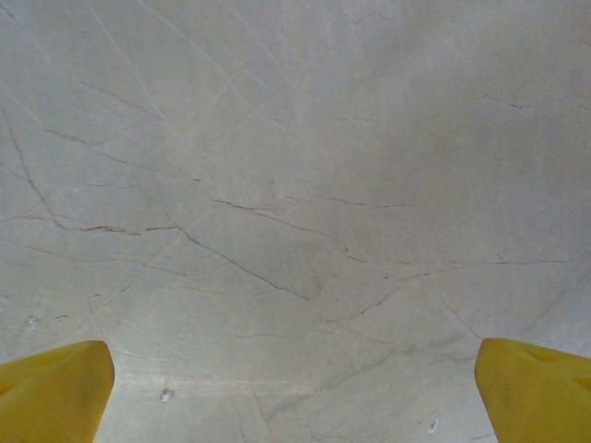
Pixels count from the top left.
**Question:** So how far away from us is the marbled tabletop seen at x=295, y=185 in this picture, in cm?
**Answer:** That's 14 centimetres.

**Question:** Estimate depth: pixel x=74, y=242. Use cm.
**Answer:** Its depth is about 11 centimetres.

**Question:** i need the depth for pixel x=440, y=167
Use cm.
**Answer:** I'd say 17 centimetres.

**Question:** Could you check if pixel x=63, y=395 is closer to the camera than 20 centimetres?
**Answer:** yep

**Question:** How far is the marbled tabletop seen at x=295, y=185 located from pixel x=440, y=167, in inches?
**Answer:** approx 3 inches

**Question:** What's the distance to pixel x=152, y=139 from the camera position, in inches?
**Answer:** 5 inches or so.

